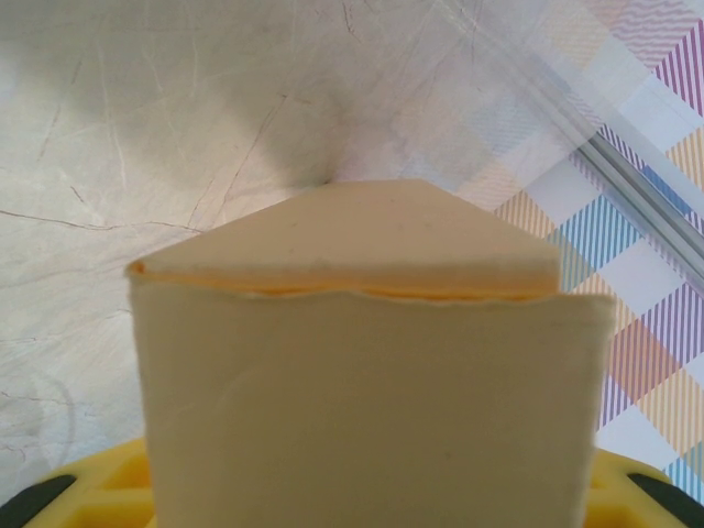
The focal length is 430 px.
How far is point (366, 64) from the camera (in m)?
0.126
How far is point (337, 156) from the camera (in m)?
0.165
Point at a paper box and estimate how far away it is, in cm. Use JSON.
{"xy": [364, 407], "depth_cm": 4.7}
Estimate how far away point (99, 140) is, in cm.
8.9
